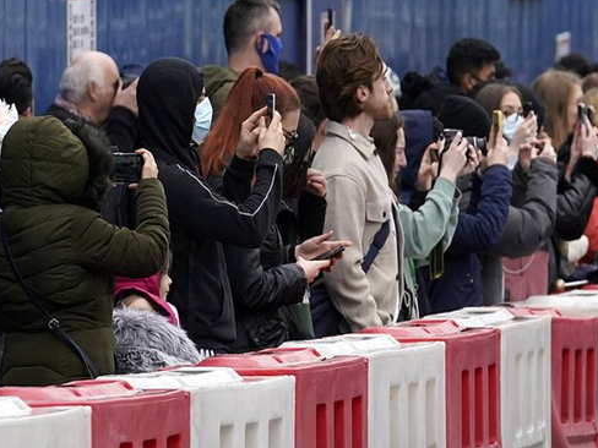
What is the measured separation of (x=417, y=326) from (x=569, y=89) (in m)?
9.04

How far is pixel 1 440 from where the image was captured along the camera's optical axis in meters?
10.1

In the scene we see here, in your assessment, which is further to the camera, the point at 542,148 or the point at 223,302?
the point at 542,148

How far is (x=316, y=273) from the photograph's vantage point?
55.0ft

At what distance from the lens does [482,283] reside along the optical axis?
68.6 ft

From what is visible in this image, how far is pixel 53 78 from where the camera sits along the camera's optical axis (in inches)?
905

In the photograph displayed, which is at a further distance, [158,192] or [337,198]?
[337,198]

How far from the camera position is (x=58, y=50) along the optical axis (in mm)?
23058

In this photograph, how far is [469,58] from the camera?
25516 mm

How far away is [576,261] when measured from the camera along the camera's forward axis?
77.2 feet

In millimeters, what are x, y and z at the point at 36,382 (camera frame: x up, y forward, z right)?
(-492, 13758, -815)

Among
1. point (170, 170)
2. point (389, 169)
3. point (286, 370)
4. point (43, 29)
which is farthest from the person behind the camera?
point (43, 29)

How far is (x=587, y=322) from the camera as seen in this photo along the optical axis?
17.2 m

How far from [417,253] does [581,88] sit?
22.3 ft

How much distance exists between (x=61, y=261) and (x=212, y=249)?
104 inches

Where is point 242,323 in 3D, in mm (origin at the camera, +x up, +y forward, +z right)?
(-376, 16714, -215)

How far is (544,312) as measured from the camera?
56.5 ft

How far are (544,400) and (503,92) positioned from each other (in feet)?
20.4

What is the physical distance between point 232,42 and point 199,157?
430cm

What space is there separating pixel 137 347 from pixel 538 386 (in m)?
2.38

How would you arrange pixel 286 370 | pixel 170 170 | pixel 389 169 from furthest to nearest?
pixel 389 169 > pixel 170 170 > pixel 286 370

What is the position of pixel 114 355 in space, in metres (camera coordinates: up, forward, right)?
(-0.42, 14.19, -0.59)

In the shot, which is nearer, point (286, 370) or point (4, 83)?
point (286, 370)
